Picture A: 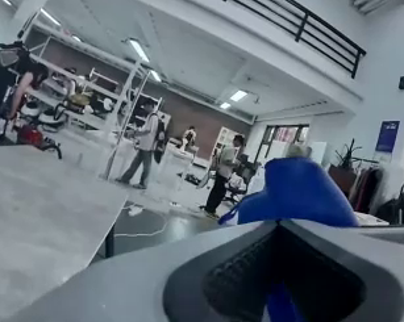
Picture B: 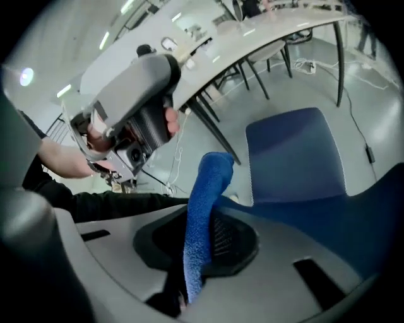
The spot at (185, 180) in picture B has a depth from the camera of 1.25m.
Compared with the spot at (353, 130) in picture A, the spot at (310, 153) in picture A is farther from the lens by 0.56m.
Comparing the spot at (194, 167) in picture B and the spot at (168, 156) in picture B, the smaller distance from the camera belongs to the spot at (194, 167) in picture B.
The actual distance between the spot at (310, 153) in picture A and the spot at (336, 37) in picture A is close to 2.27m.
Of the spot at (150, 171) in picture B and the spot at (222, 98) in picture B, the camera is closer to the spot at (222, 98) in picture B.
